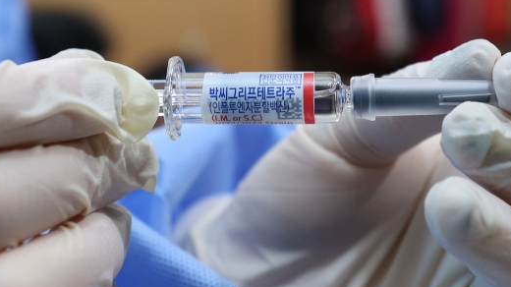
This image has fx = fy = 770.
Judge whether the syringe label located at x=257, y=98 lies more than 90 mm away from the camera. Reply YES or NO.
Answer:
YES
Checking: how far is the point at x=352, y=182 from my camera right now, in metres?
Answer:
0.185 m
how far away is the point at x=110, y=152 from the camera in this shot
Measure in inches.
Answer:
6.2 in
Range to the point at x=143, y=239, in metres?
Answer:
0.175 m
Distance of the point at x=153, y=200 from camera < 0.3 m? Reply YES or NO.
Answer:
YES
